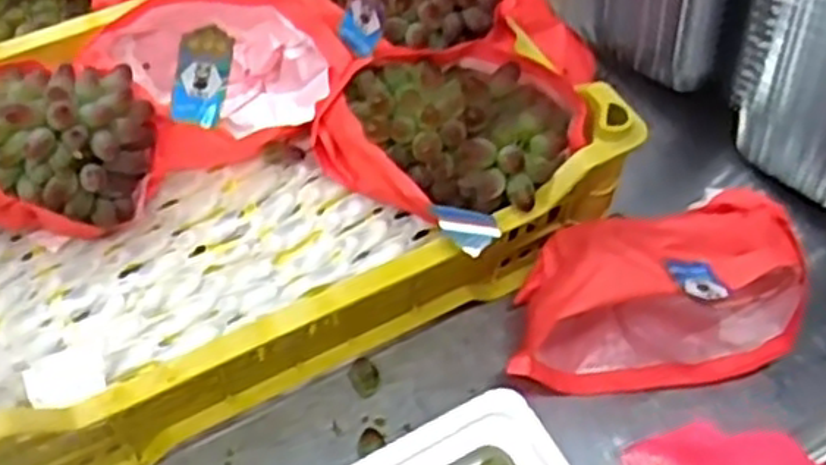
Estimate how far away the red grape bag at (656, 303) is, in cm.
58.8
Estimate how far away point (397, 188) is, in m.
0.556
